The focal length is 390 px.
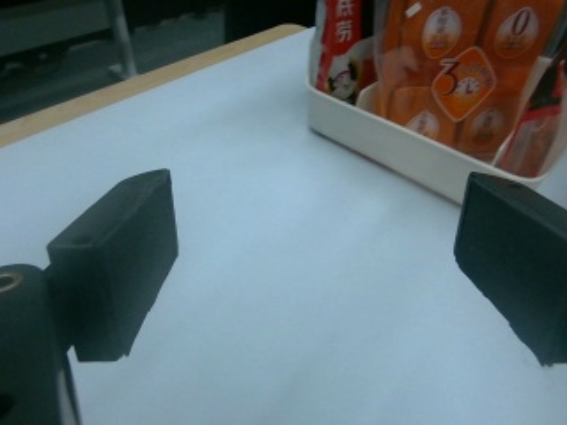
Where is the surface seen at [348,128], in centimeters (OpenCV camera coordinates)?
(6.0, -7.8, 35.8)

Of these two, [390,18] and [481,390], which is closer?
[481,390]

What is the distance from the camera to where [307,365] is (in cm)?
22.1

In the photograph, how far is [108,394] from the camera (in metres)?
0.204

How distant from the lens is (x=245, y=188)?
1.087 feet

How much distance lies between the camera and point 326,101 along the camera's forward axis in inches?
14.00

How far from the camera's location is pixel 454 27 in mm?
294

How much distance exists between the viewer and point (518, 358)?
0.753 feet

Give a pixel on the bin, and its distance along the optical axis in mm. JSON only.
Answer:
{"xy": [420, 160], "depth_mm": 319}

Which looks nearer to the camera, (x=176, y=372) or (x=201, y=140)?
(x=176, y=372)

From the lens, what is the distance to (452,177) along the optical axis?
30.7cm

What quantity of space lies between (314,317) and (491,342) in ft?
0.367

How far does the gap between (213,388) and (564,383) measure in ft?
0.665

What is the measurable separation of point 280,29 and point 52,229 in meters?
0.520

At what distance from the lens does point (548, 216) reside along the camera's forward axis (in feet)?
0.260

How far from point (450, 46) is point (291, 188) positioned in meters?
0.171

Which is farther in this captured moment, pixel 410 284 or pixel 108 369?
pixel 410 284

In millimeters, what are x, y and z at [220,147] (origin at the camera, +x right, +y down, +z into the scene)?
(-60, -62, 373)
